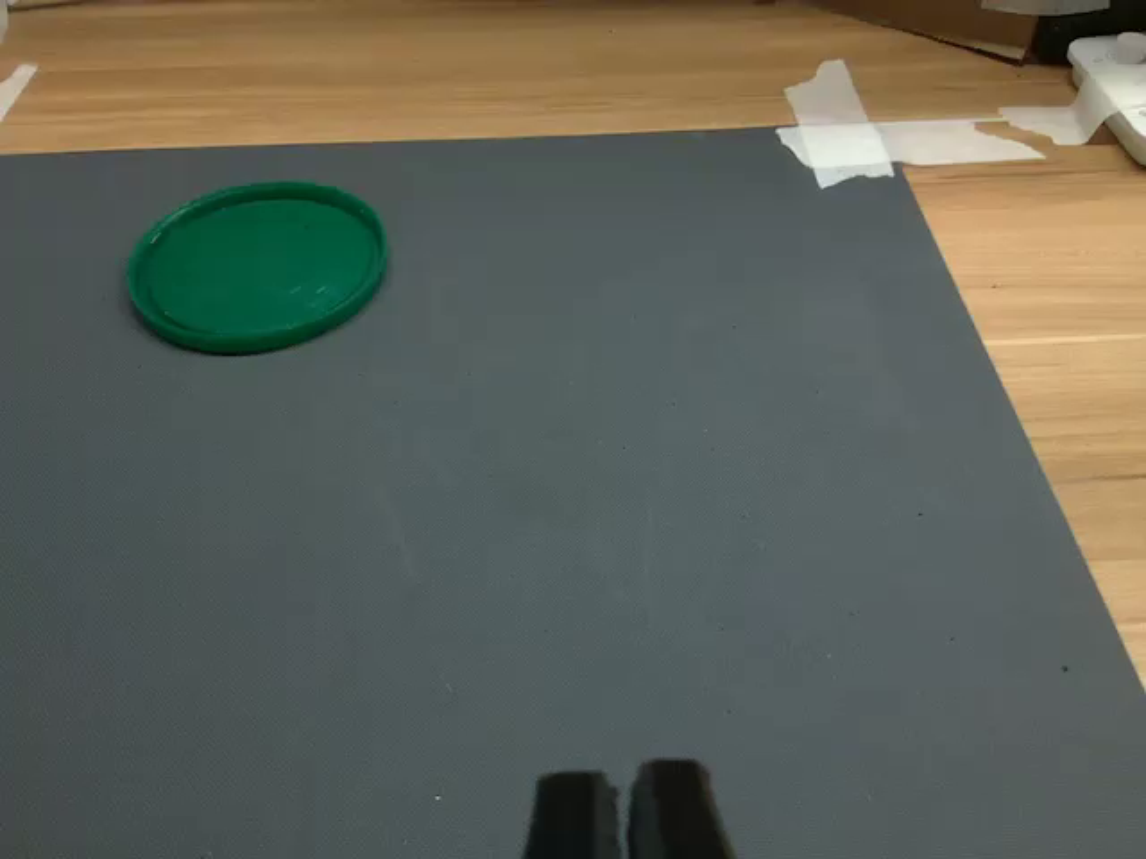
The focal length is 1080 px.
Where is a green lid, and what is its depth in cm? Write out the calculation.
Position in the image: (256, 267)
Endpoints: (129, 289), (385, 246)
Size in pixels = sqrt((385 - 129)^2 + (289 - 246)^2) = 260 px
True size ≈ 8.6 cm
Distance = focal length * true size / size in pixels = 1080 * 8.6 / 260 = 35.7 cm
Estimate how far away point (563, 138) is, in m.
0.445
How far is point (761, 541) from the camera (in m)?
0.302
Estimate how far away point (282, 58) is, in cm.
49.4
